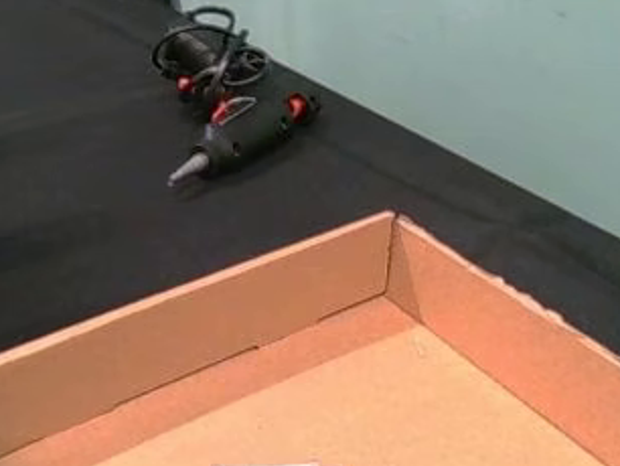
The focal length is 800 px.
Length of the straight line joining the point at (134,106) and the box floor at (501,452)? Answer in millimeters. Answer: 335 millimeters
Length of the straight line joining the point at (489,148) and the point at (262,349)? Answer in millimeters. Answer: 581 millimeters
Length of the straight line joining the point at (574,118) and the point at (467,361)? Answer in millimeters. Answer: 489 millimeters
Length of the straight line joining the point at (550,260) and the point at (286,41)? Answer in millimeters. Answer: 763 millimeters
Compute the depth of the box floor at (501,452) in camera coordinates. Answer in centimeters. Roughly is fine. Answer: 29 centimeters
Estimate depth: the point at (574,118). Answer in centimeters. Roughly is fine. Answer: 76 centimeters
